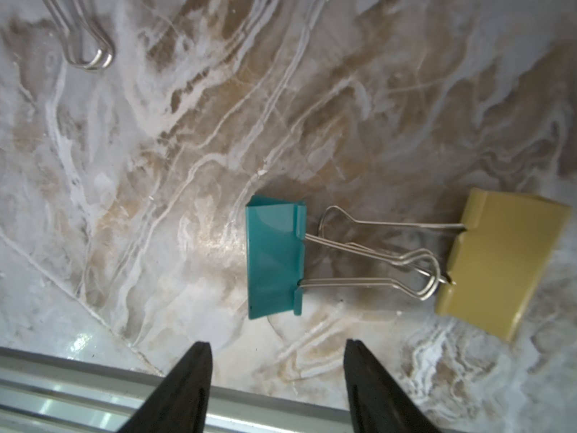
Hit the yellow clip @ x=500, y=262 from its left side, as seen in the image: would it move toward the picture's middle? No
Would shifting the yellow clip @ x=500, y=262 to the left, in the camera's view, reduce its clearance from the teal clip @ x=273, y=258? Yes
